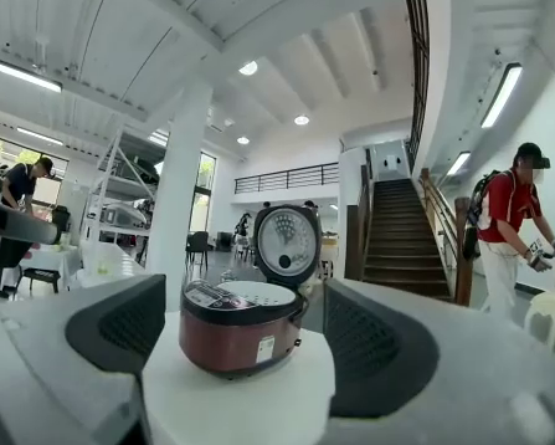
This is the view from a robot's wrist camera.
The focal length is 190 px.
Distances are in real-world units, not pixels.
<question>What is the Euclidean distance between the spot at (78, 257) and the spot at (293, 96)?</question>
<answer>658.9 cm.</answer>
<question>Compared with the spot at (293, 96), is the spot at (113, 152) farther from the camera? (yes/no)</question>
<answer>No.</answer>
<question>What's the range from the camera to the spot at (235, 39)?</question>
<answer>116.0 cm.</answer>
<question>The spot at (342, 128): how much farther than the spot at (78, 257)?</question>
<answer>444.7 cm.</answer>
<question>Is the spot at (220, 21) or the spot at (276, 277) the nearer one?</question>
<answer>The spot at (276, 277).</answer>
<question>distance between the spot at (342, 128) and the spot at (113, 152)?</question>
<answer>669.4 cm.</answer>
